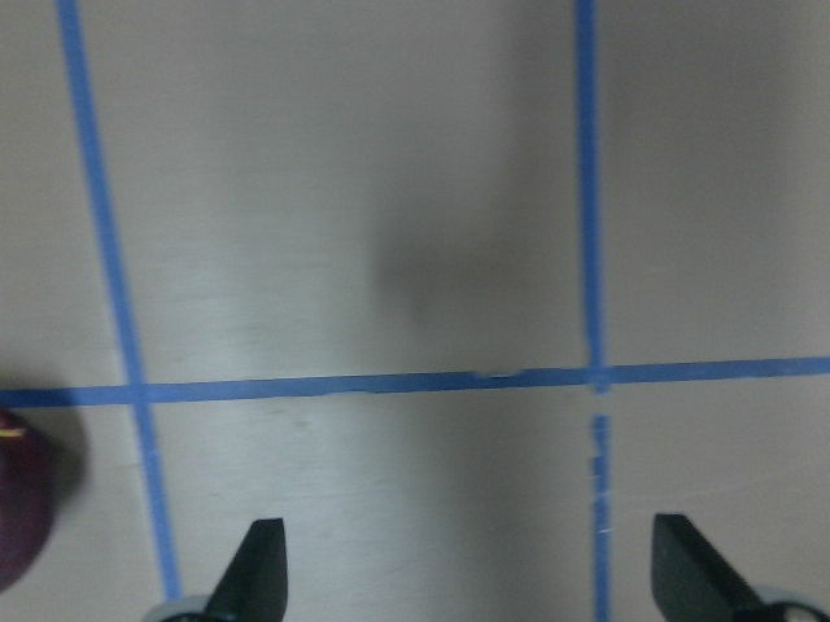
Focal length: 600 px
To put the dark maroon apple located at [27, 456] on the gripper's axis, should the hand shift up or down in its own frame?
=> down
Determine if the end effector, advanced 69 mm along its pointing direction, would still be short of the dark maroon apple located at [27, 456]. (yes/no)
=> yes
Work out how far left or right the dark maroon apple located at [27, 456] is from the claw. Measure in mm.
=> 208 mm left
